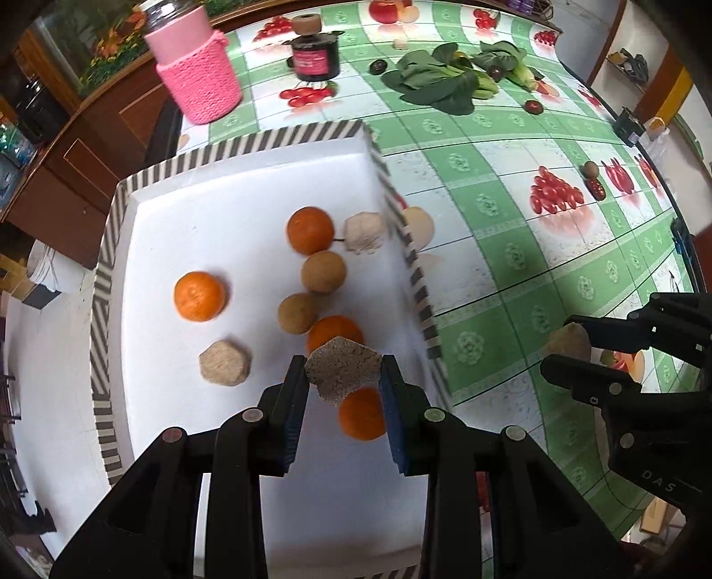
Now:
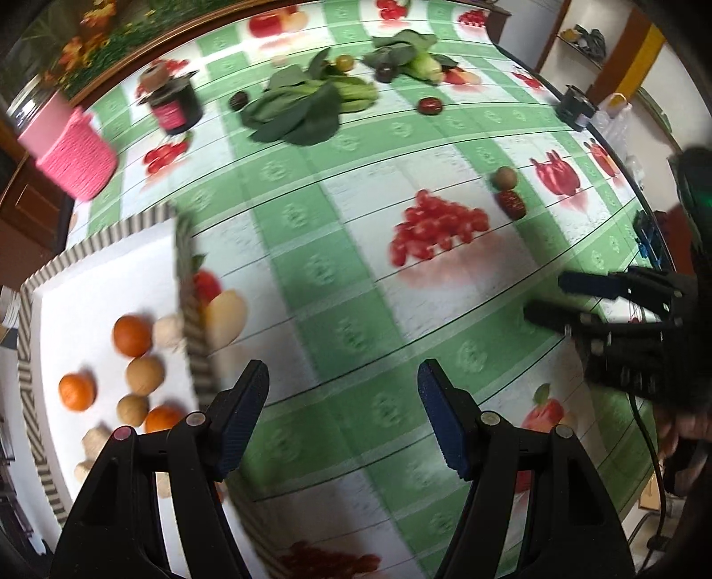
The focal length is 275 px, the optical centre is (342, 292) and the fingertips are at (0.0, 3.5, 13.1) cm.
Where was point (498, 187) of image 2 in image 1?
[586, 176]
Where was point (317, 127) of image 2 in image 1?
[458, 103]
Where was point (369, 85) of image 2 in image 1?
[490, 81]
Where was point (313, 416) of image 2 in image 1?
[493, 319]
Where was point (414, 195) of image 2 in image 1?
[537, 168]
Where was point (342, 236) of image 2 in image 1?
[499, 184]
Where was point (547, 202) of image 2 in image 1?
[614, 194]
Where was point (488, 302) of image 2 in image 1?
[590, 252]
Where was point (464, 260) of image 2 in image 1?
[574, 220]
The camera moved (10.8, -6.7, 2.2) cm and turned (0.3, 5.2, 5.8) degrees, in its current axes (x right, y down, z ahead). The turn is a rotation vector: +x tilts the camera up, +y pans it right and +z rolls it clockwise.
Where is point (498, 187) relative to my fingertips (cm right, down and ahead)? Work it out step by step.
In image 1: (586, 176)
Lens distortion: too large to triangulate
Depth by eye ~ 20.3 cm
Right of the camera ~ 13.8 cm
Down from the camera ~ -9.3 cm
Offset = (right, down, depth) - fingertips = (13.8, -9.3, 20.3) - (0.0, 3.5, 13.1) = (13.8, -12.8, 7.2) cm
Would closing now pinch that exact spot? no
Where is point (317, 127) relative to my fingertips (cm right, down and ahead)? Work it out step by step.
In image 1: (458, 103)
Lens distortion: too large to triangulate
Depth by eye ~ 21.8 cm
Right of the camera ~ -2.3 cm
Down from the camera ~ -15.0 cm
Offset = (right, down, depth) - fingertips = (-2.3, -15.0, 21.8) - (0.0, 3.5, 13.1) = (-2.3, -18.5, 8.7) cm
Would closing now pinch that exact spot? no
